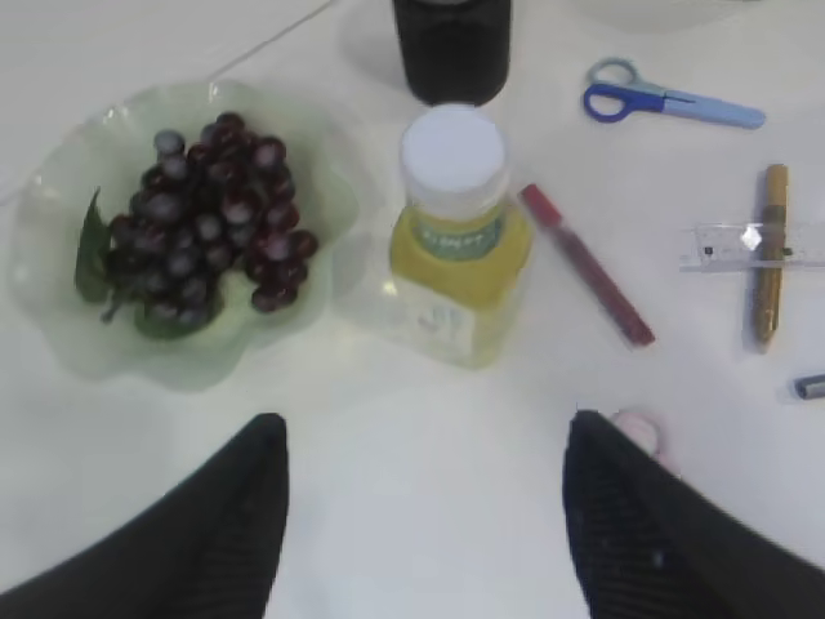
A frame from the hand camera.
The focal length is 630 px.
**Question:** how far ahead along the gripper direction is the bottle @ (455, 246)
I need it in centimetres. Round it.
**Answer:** 15 cm.

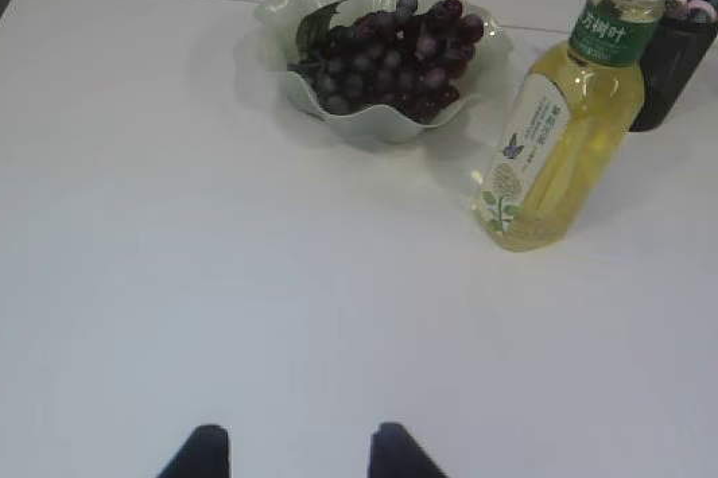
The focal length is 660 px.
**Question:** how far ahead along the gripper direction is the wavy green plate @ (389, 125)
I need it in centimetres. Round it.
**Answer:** 42 cm.

